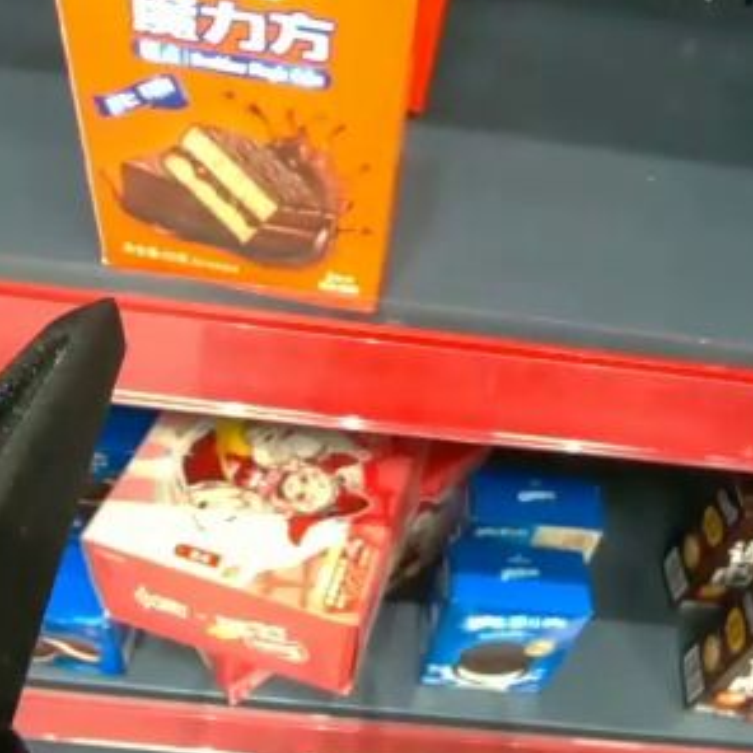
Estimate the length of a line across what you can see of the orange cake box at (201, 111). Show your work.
True span: about 10.1 cm
Opposite edges: (77, 111), (405, 111)
Span in the image = 405 - 77 = 328 px
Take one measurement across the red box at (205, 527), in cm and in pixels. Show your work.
True span: about 15.7 cm
Opposite edges: (101, 504), (387, 569)
Span in the image = sqrt((387 - 101)^2 + (569 - 504)^2) = 293 px
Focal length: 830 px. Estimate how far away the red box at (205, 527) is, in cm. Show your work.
Depth = focal length * true span / span in the image = 830 * 15.7 / 293 = 44.5 cm
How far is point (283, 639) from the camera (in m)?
0.437
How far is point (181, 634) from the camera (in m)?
0.466
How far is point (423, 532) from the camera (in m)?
0.607
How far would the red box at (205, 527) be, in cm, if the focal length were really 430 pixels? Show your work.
Depth = focal length * true span / span in the image = 430 * 15.7 / 293 = 23.0 cm
